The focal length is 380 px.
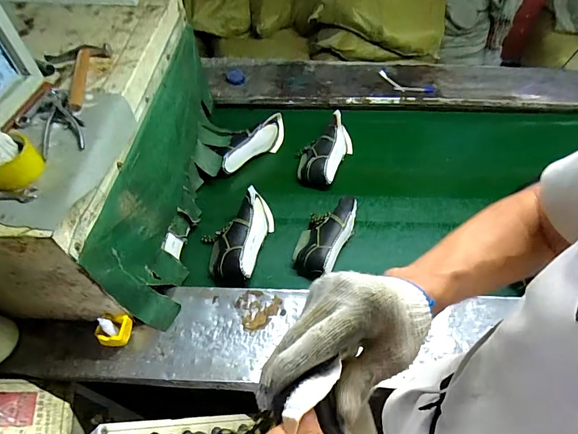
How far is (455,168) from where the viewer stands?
1207 millimetres

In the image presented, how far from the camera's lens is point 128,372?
0.807 meters

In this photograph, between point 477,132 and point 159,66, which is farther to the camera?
point 477,132

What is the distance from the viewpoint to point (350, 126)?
55.21 inches

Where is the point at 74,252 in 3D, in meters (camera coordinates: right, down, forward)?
(-0.372, 0.064, 0.670)

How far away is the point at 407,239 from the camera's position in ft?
3.435

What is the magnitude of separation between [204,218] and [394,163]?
2.094 ft

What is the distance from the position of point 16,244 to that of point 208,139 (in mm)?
672

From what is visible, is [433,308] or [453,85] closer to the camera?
[433,308]

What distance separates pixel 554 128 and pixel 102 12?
1462 millimetres

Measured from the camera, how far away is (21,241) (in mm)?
626

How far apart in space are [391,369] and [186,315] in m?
0.708

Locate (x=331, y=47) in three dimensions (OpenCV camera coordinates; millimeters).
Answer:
(228, -879, 2083)

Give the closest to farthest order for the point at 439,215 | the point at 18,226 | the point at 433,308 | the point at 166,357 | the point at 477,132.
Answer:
1. the point at 433,308
2. the point at 18,226
3. the point at 166,357
4. the point at 439,215
5. the point at 477,132

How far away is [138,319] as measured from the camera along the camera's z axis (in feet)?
2.868

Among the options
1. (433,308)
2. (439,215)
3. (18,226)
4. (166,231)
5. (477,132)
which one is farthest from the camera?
(477,132)

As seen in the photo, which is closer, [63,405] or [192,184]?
[63,405]

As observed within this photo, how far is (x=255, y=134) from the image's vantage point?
1.232 meters

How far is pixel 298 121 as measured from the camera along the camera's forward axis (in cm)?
136.5

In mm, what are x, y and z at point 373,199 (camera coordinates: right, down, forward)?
(260, -49, 1154)

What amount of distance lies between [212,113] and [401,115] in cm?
67.9

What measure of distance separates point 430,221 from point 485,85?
0.653 m

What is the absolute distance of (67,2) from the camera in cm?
113.8
